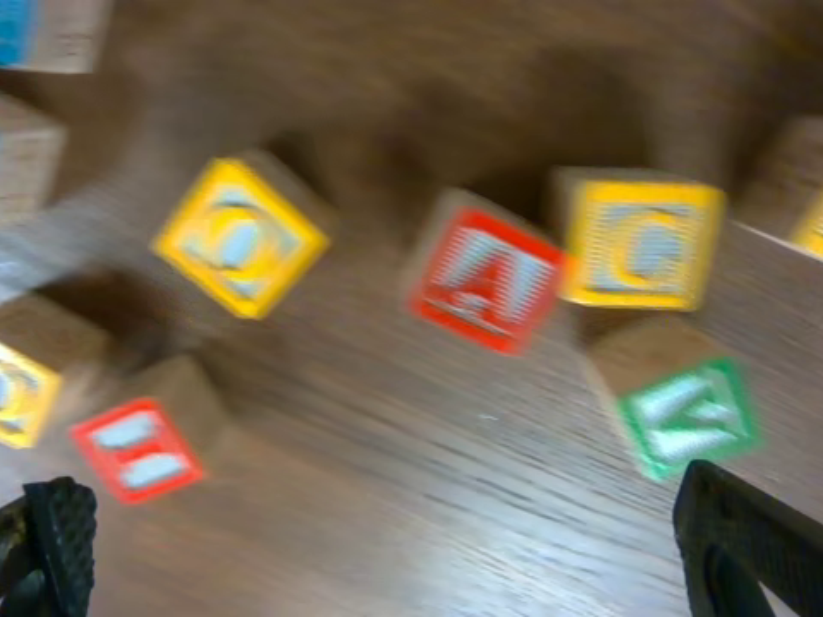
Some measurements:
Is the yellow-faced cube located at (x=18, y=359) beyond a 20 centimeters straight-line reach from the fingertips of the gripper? Nope.
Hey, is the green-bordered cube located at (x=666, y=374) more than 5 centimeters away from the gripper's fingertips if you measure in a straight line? Yep.
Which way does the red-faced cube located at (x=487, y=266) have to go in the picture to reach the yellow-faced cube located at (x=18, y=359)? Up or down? Down.
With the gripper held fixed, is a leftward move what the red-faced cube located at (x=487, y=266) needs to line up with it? Yep.
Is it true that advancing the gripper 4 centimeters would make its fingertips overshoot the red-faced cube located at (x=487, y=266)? Nope.
